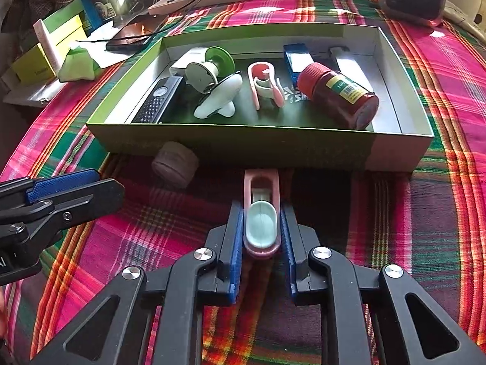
Query: Passing an item from the spot of the pink clip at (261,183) to the spot of the red-capped bottle at (352,105), which image direction does it move: left or right?
[A] left
[B] right
Result: B
Query: If a detector's box slid from the red-capped bottle at (352,105) onto the pink clip by mistake, did it slide left or right?
[A] left
[B] right
Result: A
Query: To get the pink clip sharp after focusing on the blue USB meter, would the focus have to move farther out?
[A] no
[B] yes
Result: A
